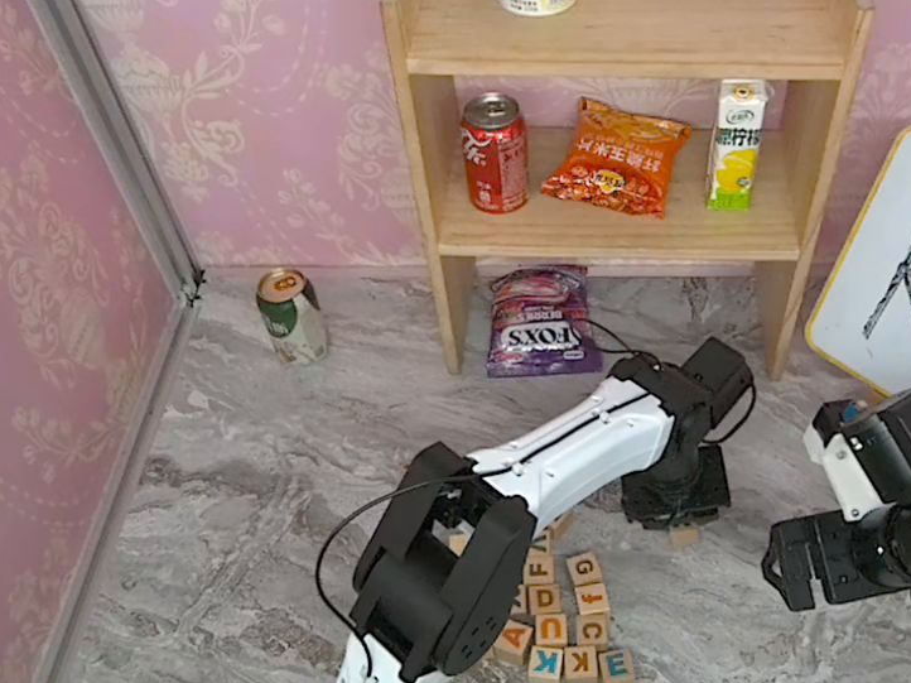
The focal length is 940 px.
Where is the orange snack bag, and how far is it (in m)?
(621, 159), 0.986 m
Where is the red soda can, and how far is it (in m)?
(495, 133), 0.911 m
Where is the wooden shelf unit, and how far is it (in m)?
(799, 18), 0.842 m
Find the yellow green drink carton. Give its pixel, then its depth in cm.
(742, 107), 89.6 cm
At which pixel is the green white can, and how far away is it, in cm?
(292, 312), 106.3 cm
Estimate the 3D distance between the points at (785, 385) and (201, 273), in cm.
78.2
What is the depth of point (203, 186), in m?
1.162
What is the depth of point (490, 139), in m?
0.909
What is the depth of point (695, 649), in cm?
91.5
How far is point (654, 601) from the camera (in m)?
0.946
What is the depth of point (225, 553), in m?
0.974
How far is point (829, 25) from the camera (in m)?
0.832
